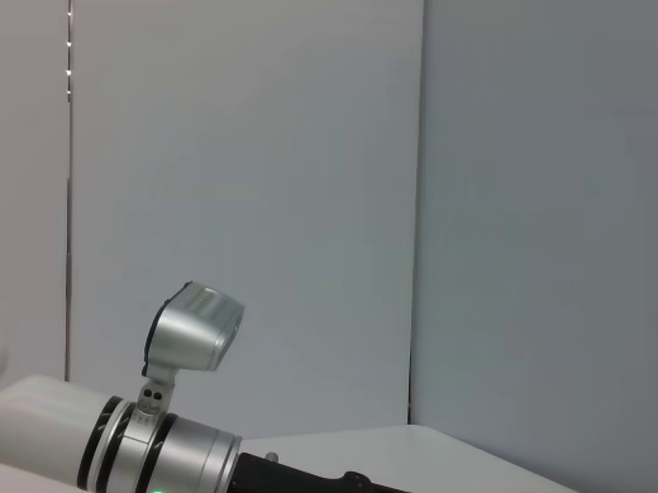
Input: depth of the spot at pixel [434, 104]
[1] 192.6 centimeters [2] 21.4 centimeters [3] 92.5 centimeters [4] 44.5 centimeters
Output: [3] 92.5 centimeters
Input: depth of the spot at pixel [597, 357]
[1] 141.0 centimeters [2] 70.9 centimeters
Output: [2] 70.9 centimeters
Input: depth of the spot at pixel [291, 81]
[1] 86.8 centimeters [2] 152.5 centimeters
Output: [1] 86.8 centimeters
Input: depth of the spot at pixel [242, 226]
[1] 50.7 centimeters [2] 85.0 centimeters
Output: [2] 85.0 centimeters
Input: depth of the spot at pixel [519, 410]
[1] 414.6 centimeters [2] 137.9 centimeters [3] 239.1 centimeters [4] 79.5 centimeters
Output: [4] 79.5 centimeters
